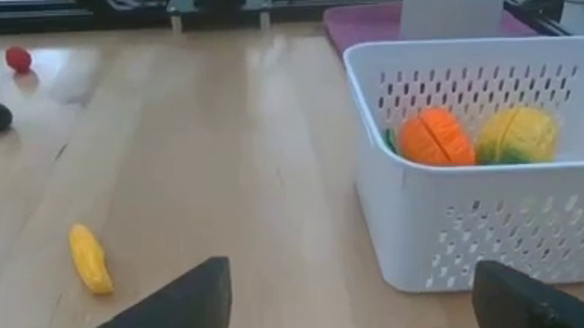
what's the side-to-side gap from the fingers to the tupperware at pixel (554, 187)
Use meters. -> For the tupperware at pixel (554, 187): 0.097 meters to the right.
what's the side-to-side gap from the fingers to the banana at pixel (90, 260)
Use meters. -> For the banana at pixel (90, 260): 0.133 meters to the left.
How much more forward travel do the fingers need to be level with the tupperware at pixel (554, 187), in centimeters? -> Estimated 10.8 centimeters.
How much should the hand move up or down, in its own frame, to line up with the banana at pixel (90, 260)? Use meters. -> The up/down offset of the banana at pixel (90, 260) from the tool axis, in the gripper frame, is 0.067 meters down.
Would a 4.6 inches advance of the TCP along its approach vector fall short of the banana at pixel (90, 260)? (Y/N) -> Y.
